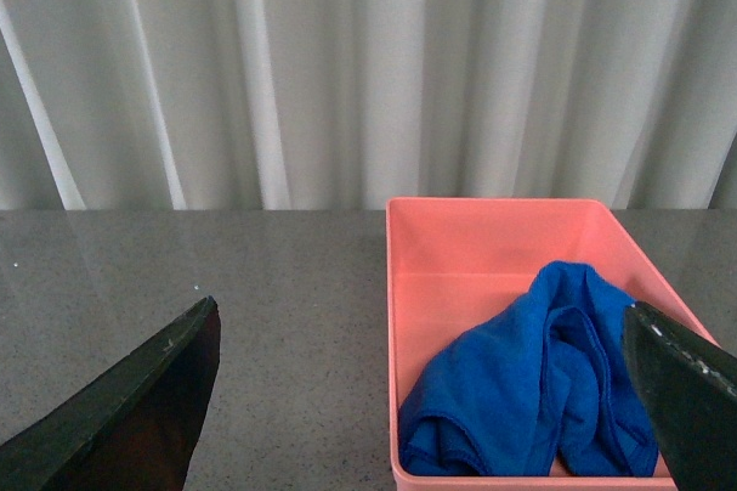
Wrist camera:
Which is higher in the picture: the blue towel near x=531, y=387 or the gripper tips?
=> The gripper tips are higher in the picture.
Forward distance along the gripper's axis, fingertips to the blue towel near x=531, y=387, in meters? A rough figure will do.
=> About 0.17 m along the axis.
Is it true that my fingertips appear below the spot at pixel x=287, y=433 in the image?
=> No.
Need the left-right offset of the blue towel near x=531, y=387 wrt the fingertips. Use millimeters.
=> 111 mm to the right, more or less.
